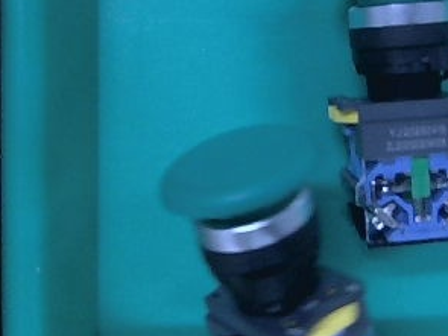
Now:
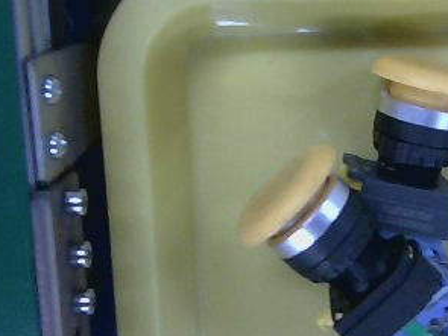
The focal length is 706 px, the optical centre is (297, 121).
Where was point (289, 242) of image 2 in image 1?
moved
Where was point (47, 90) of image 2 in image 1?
out of view
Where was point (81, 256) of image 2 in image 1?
out of view
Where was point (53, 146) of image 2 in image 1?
out of view
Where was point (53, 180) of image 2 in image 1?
out of view
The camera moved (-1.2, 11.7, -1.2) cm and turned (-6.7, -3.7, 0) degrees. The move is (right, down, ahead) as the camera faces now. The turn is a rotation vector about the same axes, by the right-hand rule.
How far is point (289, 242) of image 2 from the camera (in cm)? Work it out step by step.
Match in image 1: it moved, so can't triangulate
Depth by eye ≈ 19.4 cm
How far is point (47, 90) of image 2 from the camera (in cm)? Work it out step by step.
Match in image 1: out of view, so can't triangulate
Depth by eye ≈ 18.6 cm
